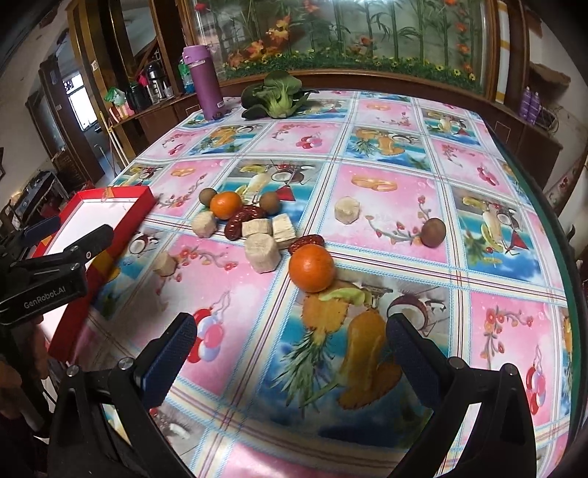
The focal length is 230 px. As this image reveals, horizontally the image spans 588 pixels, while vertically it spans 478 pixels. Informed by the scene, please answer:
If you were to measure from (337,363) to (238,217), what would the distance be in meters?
0.151

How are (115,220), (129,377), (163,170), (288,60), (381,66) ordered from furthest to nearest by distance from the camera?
(288,60), (381,66), (163,170), (115,220), (129,377)

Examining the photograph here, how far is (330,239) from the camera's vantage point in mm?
199

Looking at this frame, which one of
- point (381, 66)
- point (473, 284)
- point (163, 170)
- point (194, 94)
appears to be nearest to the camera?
point (473, 284)

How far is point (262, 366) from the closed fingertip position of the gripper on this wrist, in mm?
48

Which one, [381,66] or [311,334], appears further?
[381,66]

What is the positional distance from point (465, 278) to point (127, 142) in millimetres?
2389

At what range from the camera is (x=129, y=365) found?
0.060 meters

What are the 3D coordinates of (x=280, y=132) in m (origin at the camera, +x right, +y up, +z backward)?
(-0.020, 0.204, -0.360)

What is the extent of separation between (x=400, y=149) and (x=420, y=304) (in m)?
0.242

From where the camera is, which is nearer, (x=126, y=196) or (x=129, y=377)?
(x=129, y=377)

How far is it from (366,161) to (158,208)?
0.945ft

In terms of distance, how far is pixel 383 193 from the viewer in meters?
0.229

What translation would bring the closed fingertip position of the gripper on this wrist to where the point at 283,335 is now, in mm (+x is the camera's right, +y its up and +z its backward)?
(-6, -24, -20)

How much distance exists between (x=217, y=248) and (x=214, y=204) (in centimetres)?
4.5

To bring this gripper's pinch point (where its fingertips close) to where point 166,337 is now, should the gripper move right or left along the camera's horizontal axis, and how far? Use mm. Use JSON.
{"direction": "left", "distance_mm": 55}

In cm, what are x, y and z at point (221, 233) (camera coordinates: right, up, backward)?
(-7.1, 1.6, -22.1)

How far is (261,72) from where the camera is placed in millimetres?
1044

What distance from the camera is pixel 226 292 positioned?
178 millimetres

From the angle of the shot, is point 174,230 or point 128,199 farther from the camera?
point 128,199

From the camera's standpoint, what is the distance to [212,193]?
243 millimetres

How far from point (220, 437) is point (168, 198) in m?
0.295

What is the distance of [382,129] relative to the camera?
336mm

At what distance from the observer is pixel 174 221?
247 millimetres

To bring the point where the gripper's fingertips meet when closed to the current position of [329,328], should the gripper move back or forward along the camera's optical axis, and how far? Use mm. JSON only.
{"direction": "forward", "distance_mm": 20}

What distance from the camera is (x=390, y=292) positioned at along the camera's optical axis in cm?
15.9

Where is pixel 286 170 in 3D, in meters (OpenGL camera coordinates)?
(-0.006, 0.099, -0.275)
